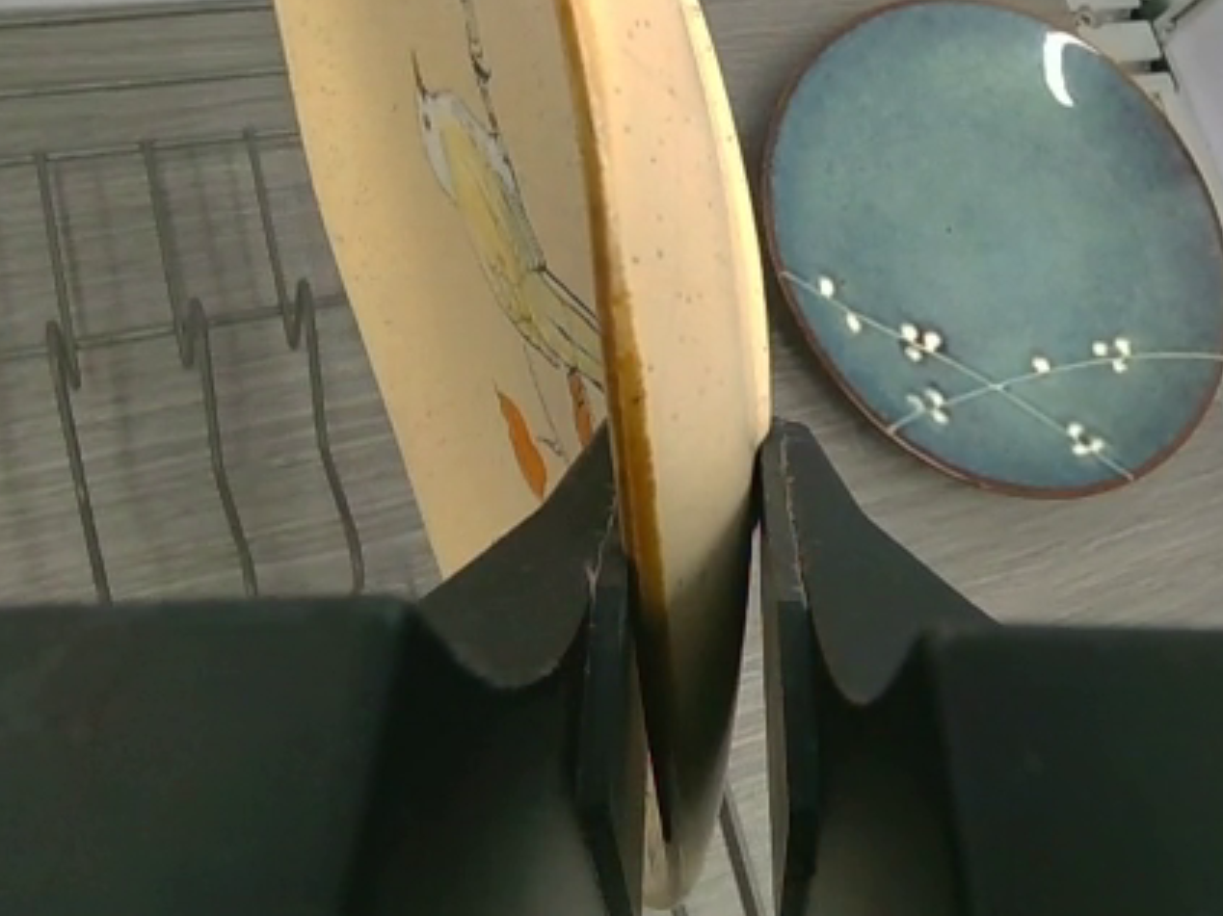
Q1. Would the teal plate at (996, 238) have to shift to the right or to the left to be centred horizontally in the shot?
A1. left

Q2. To place the tan plate at (608, 200) at the teal plate at (996, 238), which direction across the image would it travel, left or right?
A2. right

Q3. Is the teal plate at (996, 238) less broad than 10 in?
A3. yes

Q4. Suppose the tan plate at (608, 200) doesn't move. Would the teal plate at (996, 238) have to travel farther from the camera or closer to the camera to reach it?
A4. closer

